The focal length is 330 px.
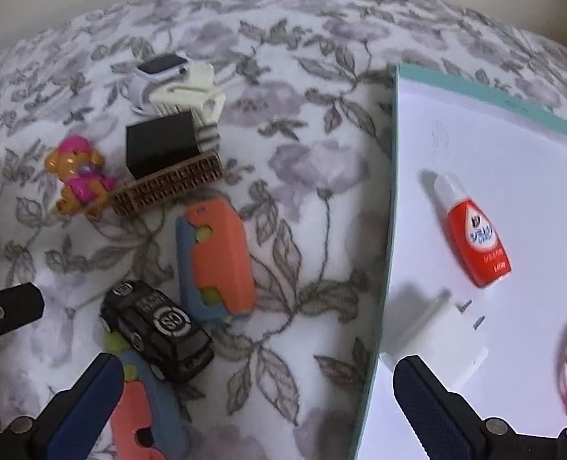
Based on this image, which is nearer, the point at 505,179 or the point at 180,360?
the point at 180,360

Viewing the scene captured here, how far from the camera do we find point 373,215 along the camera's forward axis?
20.0 centimetres

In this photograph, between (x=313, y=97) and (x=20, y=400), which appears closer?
(x=20, y=400)

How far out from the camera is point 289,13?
315mm

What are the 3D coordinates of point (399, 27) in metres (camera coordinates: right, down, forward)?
(0.133, -0.228, 0.298)

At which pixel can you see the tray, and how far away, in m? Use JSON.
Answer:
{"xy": [414, 250], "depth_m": 0.186}

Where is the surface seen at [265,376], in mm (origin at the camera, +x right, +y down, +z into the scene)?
(-9, 78, 162)

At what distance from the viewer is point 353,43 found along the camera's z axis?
0.926ft

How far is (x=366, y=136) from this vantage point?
0.750 ft

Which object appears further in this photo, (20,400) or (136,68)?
(136,68)

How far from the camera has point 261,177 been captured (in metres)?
0.219

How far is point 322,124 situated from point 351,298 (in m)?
0.131

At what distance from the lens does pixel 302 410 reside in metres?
0.153

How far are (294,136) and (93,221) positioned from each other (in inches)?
6.38

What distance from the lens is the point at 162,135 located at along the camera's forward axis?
0.208m

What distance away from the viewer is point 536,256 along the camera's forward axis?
0.177 meters

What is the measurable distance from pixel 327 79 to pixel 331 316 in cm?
19.8

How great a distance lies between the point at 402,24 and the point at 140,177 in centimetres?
32.4
